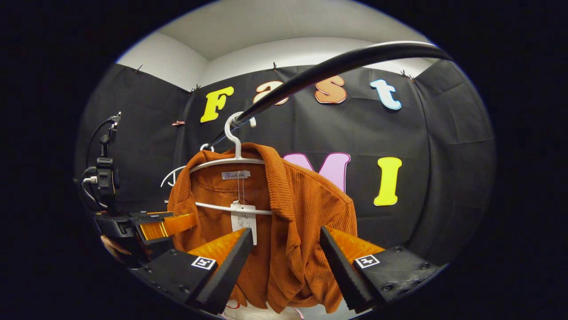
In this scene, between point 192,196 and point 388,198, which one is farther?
point 388,198

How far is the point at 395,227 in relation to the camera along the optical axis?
0.53 m

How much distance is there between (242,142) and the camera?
80.1cm

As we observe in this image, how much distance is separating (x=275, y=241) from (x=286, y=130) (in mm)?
663

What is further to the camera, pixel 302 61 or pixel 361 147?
pixel 302 61

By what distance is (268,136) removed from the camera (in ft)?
2.54

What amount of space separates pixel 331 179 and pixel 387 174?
31.2cm

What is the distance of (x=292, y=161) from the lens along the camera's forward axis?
0.72 metres

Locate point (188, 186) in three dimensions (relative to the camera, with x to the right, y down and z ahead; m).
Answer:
(-0.176, 0.047, 0.214)

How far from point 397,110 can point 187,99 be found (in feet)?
5.58

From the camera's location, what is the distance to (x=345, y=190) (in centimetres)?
63.3

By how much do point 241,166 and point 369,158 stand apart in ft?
2.10

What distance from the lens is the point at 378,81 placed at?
2.202 ft

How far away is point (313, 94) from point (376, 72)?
62.5 centimetres

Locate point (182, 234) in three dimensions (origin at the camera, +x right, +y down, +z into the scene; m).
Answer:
(-0.201, 0.155, 0.188)

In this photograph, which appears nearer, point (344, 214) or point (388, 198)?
point (344, 214)

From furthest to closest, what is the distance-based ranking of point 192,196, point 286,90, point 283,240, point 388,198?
point 388,198
point 192,196
point 283,240
point 286,90

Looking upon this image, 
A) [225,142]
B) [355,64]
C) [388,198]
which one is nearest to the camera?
[355,64]

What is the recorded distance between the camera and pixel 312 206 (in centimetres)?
19.5

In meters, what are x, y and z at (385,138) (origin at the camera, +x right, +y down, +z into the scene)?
(0.554, -0.155, 0.629)

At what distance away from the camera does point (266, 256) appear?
207mm

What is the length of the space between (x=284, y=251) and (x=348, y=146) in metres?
0.64

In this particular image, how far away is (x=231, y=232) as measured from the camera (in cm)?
22.5
